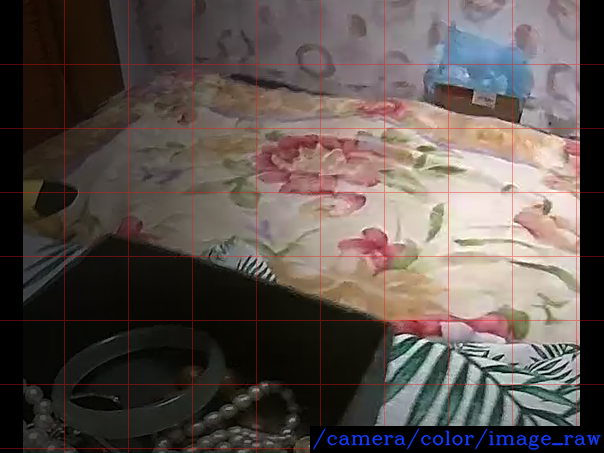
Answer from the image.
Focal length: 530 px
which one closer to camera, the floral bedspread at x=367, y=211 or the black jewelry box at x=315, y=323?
The black jewelry box

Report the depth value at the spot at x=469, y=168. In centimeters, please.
Roughly 105 centimeters

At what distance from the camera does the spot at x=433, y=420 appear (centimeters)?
Roughly 20 centimeters

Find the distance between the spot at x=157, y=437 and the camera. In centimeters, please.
Roughly 17 centimeters

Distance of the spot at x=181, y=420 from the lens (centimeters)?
Roughly 17 centimeters

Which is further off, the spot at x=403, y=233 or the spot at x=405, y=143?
The spot at x=405, y=143

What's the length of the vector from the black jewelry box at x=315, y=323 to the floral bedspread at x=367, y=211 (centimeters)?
Roughly 73 centimeters

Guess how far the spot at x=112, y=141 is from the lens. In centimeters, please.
Roughly 108 centimeters

